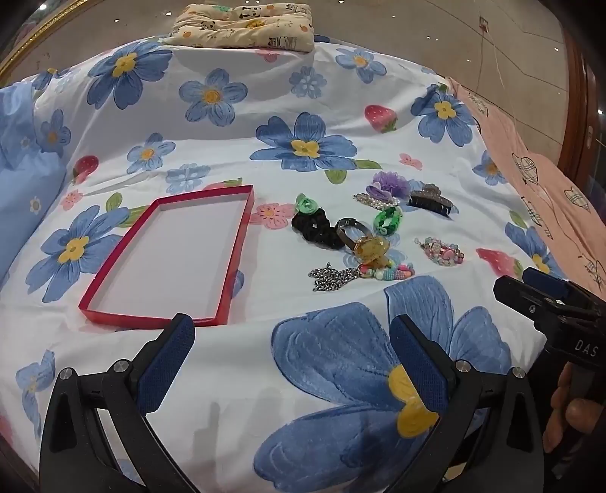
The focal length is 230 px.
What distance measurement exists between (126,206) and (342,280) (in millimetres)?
469

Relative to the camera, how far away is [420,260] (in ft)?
0.97

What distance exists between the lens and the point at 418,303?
0.21m

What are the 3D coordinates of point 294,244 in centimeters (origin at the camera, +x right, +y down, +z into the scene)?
(0.3, -0.8, 32.6)

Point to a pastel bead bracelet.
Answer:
(441, 252)

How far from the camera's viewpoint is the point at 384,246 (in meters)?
0.28

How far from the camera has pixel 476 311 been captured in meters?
0.21

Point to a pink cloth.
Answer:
(538, 182)

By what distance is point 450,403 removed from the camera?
0.05 m

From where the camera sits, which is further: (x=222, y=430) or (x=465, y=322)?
(x=465, y=322)

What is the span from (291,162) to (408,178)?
290 mm

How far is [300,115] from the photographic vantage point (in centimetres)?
58.9

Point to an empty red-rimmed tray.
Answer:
(242, 227)

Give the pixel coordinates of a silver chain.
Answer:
(330,277)

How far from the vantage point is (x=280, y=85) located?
1.775 ft

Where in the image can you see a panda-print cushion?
[242,27]

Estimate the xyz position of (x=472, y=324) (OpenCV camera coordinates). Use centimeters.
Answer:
(20.7, 8.5, 19.9)

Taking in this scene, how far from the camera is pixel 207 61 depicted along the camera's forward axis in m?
0.44

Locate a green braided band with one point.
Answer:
(387,220)

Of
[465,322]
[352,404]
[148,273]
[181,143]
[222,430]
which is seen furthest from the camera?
[181,143]

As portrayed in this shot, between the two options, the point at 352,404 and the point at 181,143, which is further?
the point at 181,143

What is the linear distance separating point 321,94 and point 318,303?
0.61 meters

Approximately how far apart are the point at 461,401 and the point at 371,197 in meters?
0.40
